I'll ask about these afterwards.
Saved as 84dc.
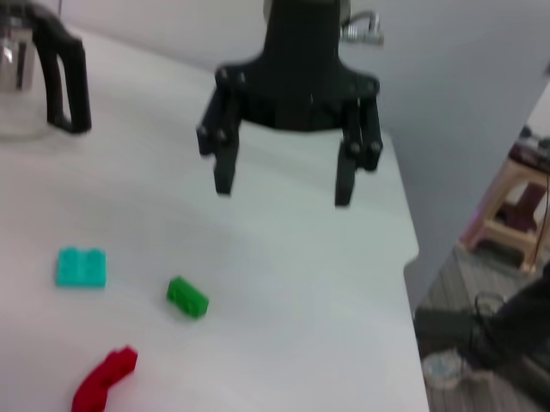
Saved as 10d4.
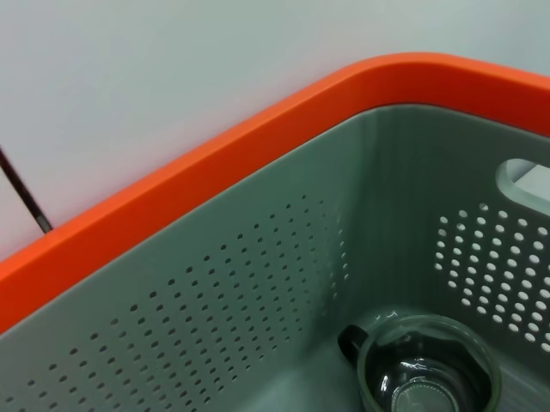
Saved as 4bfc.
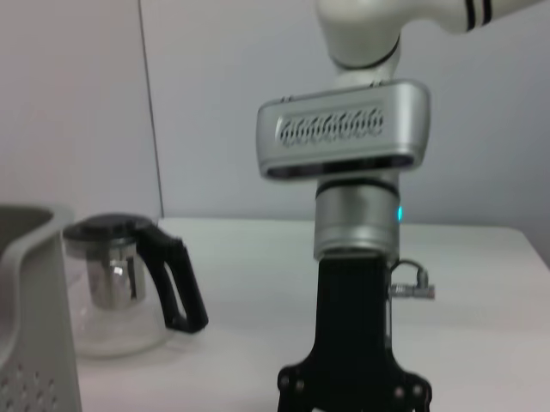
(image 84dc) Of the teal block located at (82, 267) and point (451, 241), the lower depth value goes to the teal block located at (82, 267).
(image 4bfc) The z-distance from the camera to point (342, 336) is 29.7 centimeters.
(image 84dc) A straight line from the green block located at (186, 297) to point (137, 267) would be 5.4 centimeters long.
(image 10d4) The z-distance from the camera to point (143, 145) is 21.8 centimeters.
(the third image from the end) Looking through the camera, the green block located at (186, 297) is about 36.3 centimeters away.
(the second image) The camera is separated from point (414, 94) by 25.2 centimeters.
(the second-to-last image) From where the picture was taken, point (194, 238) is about 23.7 centimeters away.
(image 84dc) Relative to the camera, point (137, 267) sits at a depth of 39.2 centimeters.
